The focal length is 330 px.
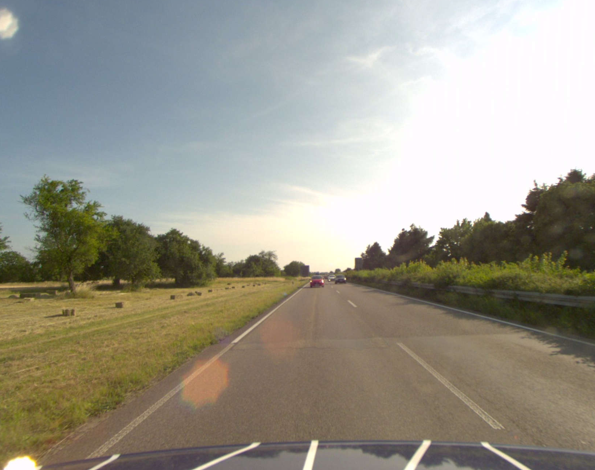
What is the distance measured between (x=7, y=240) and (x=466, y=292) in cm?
3474

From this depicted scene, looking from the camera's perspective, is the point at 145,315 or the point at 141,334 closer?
the point at 141,334

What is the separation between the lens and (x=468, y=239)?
51939 millimetres

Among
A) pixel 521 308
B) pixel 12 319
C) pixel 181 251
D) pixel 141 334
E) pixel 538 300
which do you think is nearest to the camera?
pixel 538 300

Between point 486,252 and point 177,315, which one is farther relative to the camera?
point 486,252

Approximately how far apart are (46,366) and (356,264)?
2277 inches

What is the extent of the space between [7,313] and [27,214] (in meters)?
11.1

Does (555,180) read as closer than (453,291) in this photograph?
No

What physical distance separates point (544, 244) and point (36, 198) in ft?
161

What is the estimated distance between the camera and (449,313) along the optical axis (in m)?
11.9

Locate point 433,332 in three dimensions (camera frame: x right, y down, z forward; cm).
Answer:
(364, 261, 835)

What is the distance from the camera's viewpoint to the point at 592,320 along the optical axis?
7.20 metres

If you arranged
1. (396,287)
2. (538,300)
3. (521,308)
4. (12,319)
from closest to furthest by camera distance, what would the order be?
1. (538,300)
2. (521,308)
3. (12,319)
4. (396,287)

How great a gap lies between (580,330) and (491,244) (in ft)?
142

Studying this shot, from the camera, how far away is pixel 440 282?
16404 millimetres

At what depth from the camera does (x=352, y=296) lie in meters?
22.3

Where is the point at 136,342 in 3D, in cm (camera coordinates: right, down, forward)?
(-479, 327, 987)

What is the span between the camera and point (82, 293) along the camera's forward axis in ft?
89.6

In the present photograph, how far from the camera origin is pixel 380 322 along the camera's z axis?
34.1ft

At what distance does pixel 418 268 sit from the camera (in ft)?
84.5

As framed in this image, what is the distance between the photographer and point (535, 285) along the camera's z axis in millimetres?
10253

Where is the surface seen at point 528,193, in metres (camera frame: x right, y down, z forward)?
(29.35, -5.09, 41.15)

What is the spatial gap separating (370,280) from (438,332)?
33.0m
